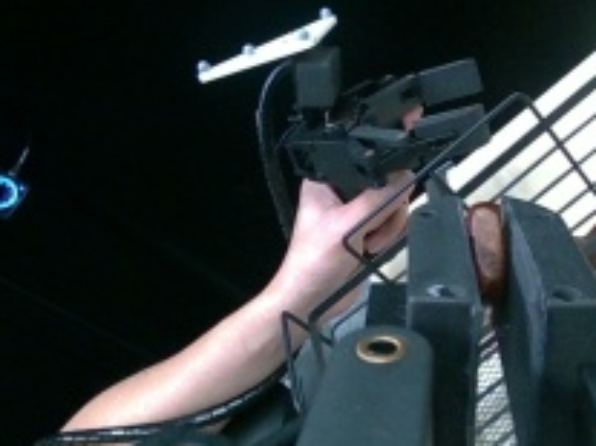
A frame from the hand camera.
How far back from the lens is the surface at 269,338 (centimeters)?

Approximately 43.6cm

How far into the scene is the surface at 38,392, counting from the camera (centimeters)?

Approximately 118.8cm

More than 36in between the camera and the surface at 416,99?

No

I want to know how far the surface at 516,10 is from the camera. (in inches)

Approximately 38.5in

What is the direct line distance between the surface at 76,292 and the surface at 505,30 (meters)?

Approximately 0.882m

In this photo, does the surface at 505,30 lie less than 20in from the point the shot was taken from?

No

